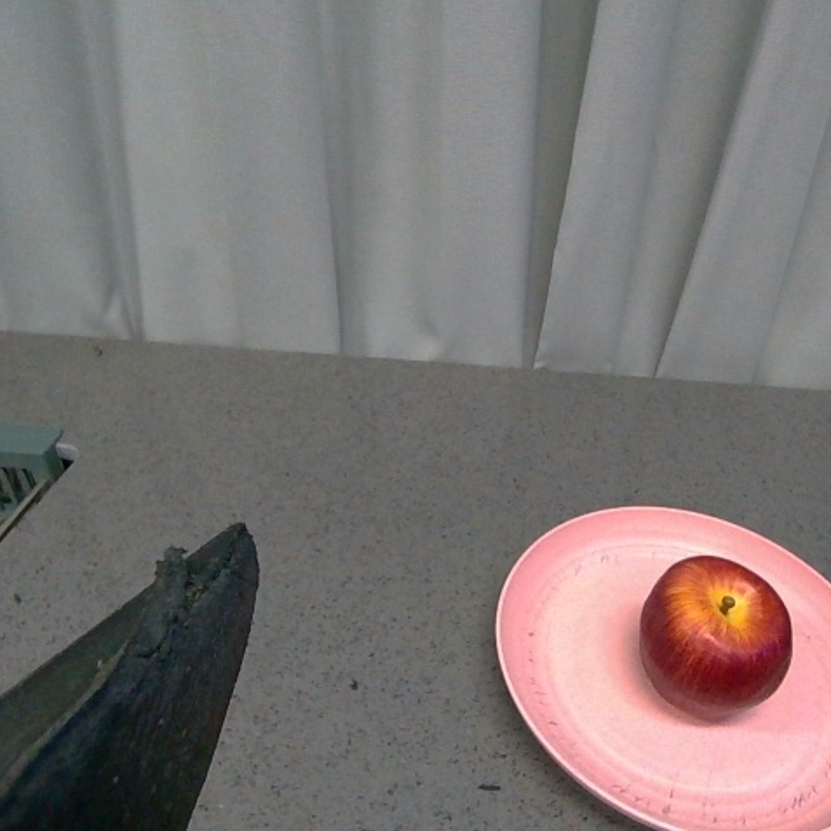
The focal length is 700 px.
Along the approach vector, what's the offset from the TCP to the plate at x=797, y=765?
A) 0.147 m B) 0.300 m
A)

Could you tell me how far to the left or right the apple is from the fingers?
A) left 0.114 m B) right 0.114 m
B)

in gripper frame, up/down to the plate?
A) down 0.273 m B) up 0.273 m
A)

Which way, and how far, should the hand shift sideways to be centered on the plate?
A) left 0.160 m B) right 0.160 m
B)

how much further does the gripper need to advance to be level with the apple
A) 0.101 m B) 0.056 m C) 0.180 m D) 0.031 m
C)

